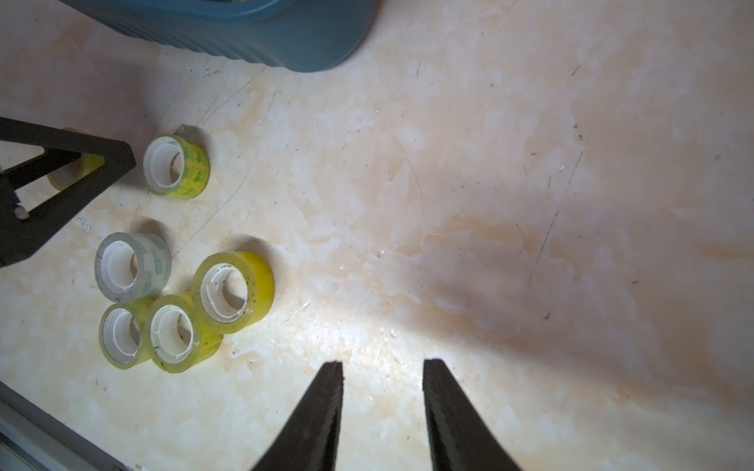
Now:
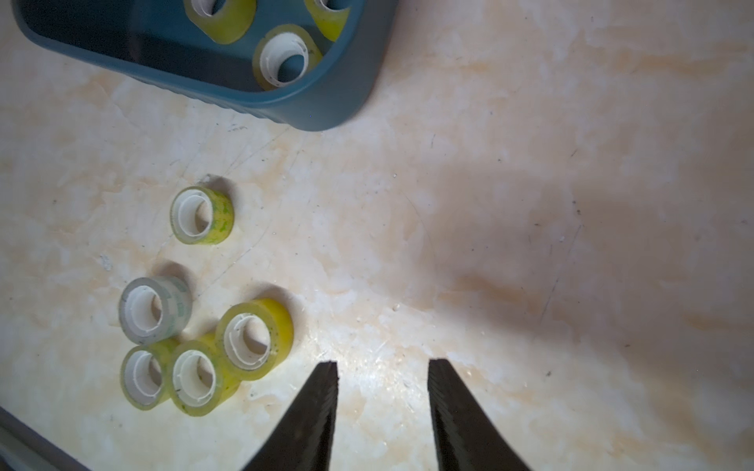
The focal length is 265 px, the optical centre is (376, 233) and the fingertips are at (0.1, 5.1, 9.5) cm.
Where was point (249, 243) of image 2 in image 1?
[227, 194]
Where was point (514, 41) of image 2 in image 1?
out of view
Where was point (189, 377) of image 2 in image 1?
[168, 335]
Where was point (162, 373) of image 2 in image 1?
[140, 331]
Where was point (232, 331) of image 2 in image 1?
[209, 284]
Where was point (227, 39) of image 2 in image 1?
out of view
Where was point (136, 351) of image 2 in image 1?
[114, 309]
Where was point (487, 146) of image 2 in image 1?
[478, 70]
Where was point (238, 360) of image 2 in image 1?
[215, 314]
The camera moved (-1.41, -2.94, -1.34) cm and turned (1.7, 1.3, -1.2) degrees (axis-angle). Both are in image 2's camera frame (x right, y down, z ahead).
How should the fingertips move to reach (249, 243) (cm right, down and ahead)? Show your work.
Same point in image 1: (227, 194)
Lens distortion: small, but non-square pixels can throw off triangulation
Depth by eye ≈ 20.0 cm
Right of the camera = (x − centre x) × depth / focal length = (249 − 376) × 20.0 / 265 = -9.6 cm
Down from the camera = (y − centre y) × depth / focal length = (243 − 233) × 20.0 / 265 = 0.8 cm
Offset = (right, down, depth) − fingertips = (-9.6, 0.8, 20.0) − (0.1, 5.1, 9.5) = (-9.7, -4.3, 10.5) cm
Is that point where the fingertips would close? no
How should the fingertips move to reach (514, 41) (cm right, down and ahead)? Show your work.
Same point in image 1: out of view, so can't triangulate
Depth by eye ≈ 16.8 cm
Right of the camera ≈ 8.7 cm
Down from the camera ≈ -11.4 cm
Offset = (right, down, depth) − fingertips = (8.7, -11.4, 16.8) − (0.1, 5.1, 9.5) = (8.6, -16.5, 7.3) cm
Is that point where the fingertips would close? no
